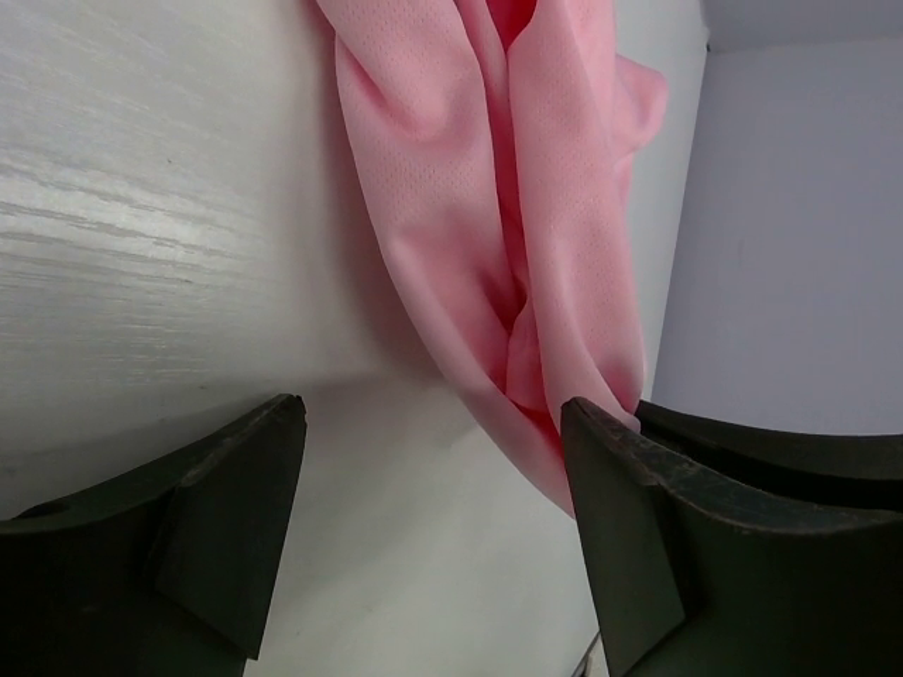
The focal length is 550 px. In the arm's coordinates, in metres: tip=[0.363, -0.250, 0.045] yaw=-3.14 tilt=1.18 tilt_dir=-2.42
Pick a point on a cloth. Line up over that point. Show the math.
Cloth: pixel (500, 119)
Spot straight below the gripper: (333, 387)
Error right in the image ≈ 0.030 m
Error up in the image ≈ 0.077 m
Image right, in the arm's axes = (cos(yaw), sin(yaw)) = (cos(-3.14), sin(-3.14)) = (-1.000, -0.002)
Image up, in the arm's axes = (-sin(yaw), cos(yaw)) = (0.002, -1.000)
Move = error right × image right + error up × image up = 0.030 × (-1.000, -0.002) + 0.077 × (0.002, -1.000) = (-0.030, -0.077) m
Goal = tip + move = (0.363, -0.250) + (-0.030, -0.077) = (0.333, -0.327) m
Distance to move = √((-0.030)² + (-0.077)²) = 0.083 m
Lined up before the move (within 0.02 m)? 0.083 ≥ 0.02, so no
